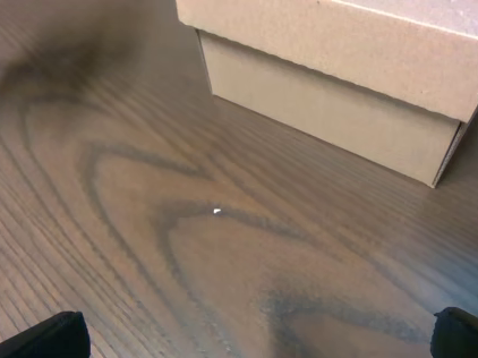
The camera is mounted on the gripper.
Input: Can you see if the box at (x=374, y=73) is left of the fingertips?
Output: no
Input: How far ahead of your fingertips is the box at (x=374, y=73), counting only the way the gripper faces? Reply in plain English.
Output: 13.0 centimetres from the fingertips.
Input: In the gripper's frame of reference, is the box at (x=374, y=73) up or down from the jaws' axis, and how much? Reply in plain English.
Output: 5.3 centimetres up.
